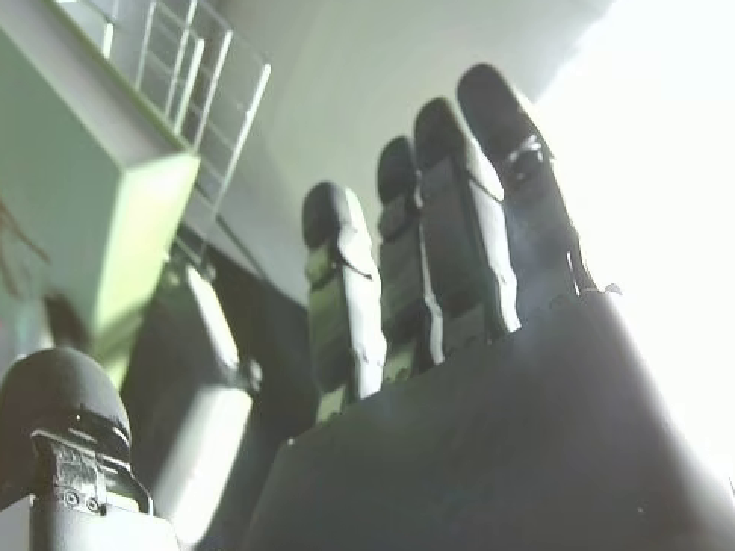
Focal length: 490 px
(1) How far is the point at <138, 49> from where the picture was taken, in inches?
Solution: Its depth is about 15.3 inches.
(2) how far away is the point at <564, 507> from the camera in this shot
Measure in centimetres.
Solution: 6.0 centimetres or so.
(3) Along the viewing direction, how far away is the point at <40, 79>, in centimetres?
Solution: 18.2 centimetres or so.
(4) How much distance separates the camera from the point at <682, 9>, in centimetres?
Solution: It's 32.0 centimetres away.
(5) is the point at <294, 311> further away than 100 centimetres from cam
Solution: No.
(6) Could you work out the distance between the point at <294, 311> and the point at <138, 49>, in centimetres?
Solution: roughly 30.2 centimetres
